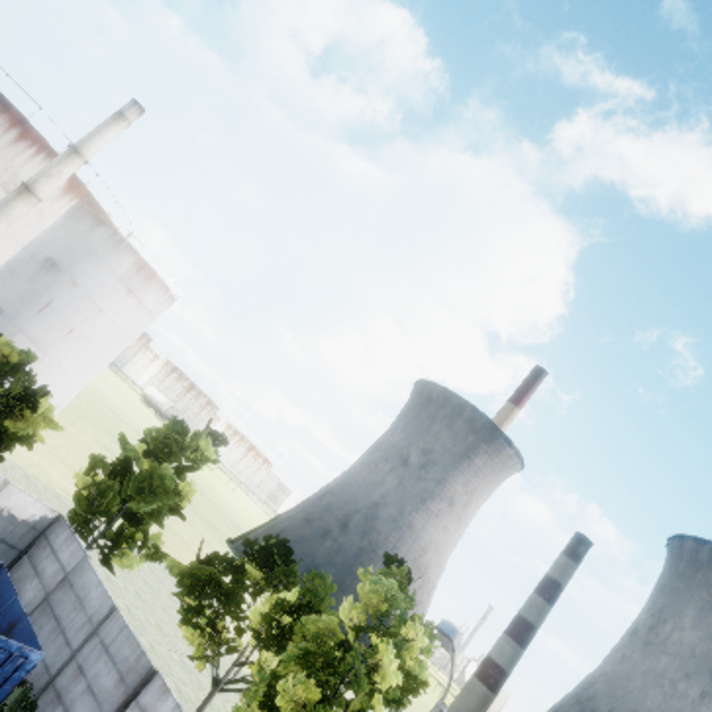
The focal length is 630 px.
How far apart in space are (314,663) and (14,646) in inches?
332

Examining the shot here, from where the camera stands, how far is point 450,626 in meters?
14.1

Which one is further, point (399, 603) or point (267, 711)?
point (399, 603)

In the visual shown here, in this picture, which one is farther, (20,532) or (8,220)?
(8,220)

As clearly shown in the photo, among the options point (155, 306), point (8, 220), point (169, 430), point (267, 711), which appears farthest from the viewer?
point (155, 306)

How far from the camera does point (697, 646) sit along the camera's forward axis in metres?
80.5

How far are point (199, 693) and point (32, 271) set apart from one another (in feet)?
120

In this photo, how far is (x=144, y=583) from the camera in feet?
144

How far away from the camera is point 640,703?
259ft

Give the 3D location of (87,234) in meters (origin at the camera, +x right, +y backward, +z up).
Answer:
(-23.90, -53.88, 10.93)

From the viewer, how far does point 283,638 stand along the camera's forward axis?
921 inches

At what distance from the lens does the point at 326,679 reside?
65.7 feet

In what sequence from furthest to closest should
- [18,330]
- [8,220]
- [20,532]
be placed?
[18,330], [8,220], [20,532]

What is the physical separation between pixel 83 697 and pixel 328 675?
765 centimetres

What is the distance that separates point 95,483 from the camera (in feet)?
83.7

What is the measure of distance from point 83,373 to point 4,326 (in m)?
7.85

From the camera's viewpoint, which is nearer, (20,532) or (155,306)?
(20,532)

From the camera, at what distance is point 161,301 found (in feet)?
193

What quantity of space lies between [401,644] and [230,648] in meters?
9.84

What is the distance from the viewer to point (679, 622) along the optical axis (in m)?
83.4

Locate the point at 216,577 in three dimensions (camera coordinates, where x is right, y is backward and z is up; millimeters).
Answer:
(-5144, -23438, -7915)

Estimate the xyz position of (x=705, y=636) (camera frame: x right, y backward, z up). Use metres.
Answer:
(41.87, -80.78, -33.33)

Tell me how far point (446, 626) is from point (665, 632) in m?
83.6
